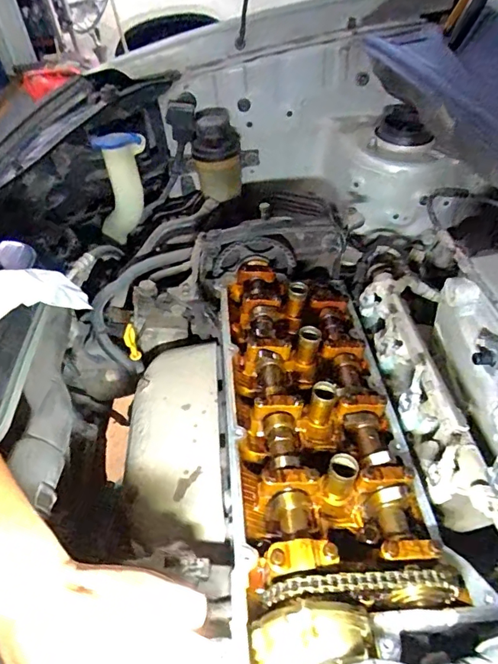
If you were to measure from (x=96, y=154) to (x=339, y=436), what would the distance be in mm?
598

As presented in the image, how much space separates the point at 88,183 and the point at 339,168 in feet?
1.484

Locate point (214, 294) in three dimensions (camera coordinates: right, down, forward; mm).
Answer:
(-52, -57, 711)

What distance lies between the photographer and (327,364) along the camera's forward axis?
60.4 cm

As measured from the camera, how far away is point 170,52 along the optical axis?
829 millimetres

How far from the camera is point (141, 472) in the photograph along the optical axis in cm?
55.1

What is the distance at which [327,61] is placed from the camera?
824 millimetres

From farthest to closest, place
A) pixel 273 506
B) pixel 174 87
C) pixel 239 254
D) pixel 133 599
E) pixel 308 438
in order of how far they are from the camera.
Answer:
pixel 174 87 > pixel 239 254 > pixel 308 438 > pixel 273 506 > pixel 133 599

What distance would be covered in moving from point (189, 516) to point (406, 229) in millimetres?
624

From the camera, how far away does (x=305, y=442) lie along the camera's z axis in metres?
0.541

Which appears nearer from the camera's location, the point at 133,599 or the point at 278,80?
the point at 133,599

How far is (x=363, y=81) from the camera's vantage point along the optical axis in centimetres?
85.5

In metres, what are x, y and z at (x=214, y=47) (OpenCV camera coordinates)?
(-0.061, -0.510, 0.840)

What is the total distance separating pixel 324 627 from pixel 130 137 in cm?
70.9

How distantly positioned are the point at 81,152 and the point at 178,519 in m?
0.608

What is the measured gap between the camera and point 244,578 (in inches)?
15.57

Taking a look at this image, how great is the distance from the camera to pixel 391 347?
59.6 cm

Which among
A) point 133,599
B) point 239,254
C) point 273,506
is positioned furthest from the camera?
point 239,254

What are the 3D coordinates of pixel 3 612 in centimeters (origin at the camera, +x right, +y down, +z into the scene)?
(-15.6, 17.8, 29.7)

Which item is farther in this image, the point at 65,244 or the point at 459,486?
the point at 65,244

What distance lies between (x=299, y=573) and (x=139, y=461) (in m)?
0.256

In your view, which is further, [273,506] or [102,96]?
[102,96]

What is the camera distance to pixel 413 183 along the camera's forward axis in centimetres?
79.0
